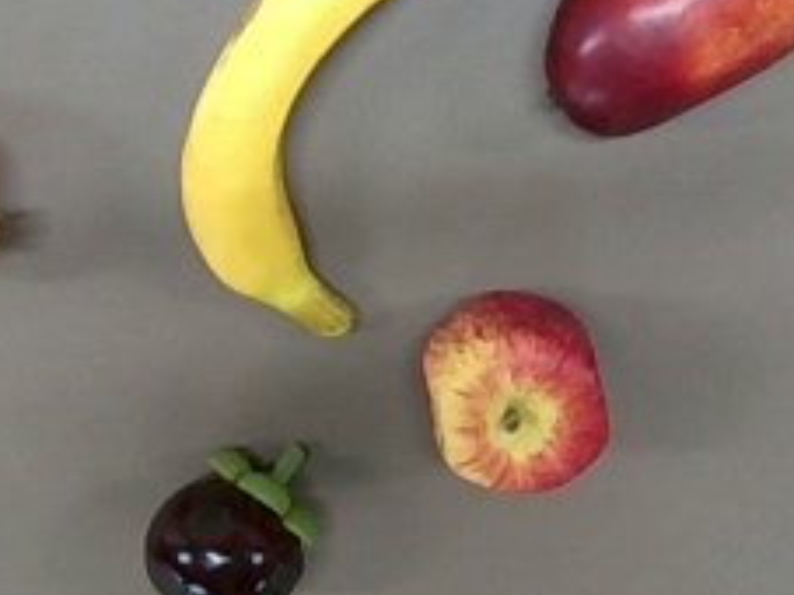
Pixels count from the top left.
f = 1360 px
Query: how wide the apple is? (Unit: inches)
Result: It's about 2.4 inches across.
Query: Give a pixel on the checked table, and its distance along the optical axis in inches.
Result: No checked table in view, so I can't say.
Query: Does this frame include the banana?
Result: Yes
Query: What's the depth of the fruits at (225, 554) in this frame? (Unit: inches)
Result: Looks like 20.0 inches.
